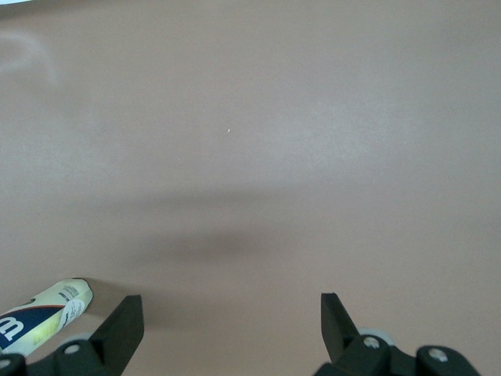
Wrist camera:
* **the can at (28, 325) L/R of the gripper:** left
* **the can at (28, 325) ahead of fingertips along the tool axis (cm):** 25.1
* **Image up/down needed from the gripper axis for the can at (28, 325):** down
